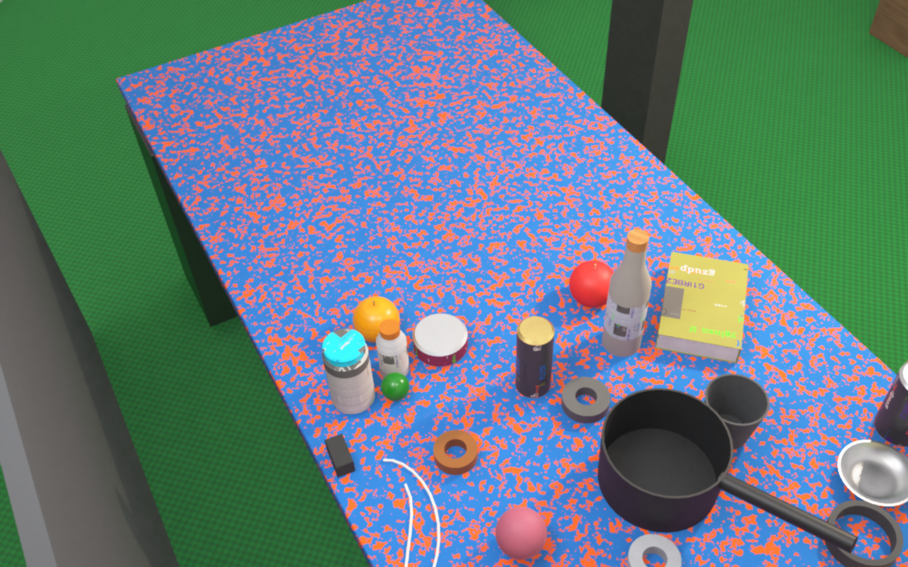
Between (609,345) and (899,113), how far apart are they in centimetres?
198.5

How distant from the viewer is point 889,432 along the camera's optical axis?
1307 mm

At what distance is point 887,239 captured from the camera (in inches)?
100.64

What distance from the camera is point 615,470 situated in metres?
1.198

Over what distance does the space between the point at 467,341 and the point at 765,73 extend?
2060mm

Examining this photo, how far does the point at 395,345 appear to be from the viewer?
1.369 meters

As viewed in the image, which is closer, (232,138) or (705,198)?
(232,138)

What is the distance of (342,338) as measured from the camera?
51.79 inches

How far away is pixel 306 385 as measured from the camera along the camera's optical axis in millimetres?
1423

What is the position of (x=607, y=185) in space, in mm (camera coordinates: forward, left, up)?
(1708, -280, 179)

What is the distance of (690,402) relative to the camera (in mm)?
1280

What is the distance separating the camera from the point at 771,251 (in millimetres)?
2539

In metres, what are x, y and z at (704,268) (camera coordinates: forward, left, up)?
(1.513, -0.406, 0.025)

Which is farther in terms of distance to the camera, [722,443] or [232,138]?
[232,138]

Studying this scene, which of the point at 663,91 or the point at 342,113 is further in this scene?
the point at 663,91

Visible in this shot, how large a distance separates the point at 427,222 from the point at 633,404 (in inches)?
21.31

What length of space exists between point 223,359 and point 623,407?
52.55 inches
